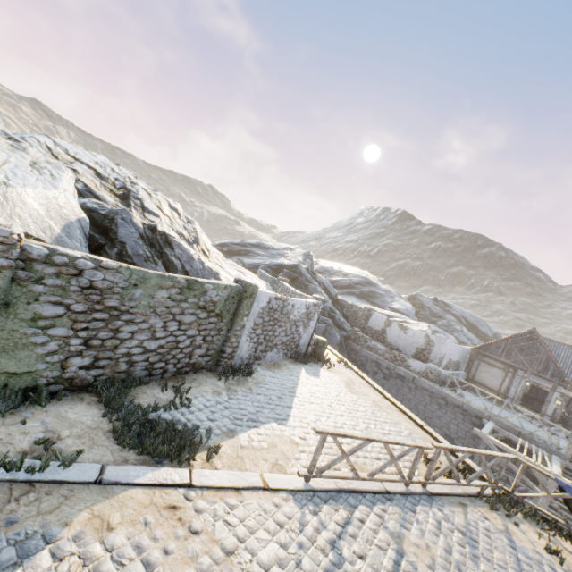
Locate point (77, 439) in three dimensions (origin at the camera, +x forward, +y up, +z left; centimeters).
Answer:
(511, -274, 373)

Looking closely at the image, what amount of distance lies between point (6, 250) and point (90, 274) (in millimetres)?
1337

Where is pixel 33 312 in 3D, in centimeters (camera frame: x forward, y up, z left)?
(522, -48, 461)

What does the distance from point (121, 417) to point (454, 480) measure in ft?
28.2

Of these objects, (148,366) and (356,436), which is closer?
(356,436)

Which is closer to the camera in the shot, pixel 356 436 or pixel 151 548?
pixel 151 548

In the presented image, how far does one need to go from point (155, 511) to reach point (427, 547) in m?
5.15

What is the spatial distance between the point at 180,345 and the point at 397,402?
984 cm

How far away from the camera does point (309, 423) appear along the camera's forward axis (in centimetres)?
854

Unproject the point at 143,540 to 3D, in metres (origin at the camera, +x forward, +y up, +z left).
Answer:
(3.91, -3.48, 1.95)

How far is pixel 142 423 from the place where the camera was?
5906 millimetres

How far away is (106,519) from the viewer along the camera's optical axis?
4.00 metres

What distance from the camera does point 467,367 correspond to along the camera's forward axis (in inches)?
910

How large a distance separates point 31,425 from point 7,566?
2.42 m

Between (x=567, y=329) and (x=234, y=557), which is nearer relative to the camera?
(x=234, y=557)

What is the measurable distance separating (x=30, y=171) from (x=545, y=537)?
52.9 feet

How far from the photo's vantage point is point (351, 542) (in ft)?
16.6

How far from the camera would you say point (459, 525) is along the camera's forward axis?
6508 mm

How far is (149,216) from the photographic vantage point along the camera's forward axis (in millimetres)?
13891

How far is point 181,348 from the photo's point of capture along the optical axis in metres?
8.28

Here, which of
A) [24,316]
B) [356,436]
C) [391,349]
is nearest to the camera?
[24,316]

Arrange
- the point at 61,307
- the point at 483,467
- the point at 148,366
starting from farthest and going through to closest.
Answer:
the point at 483,467, the point at 148,366, the point at 61,307

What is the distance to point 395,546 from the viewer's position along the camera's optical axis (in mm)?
5297
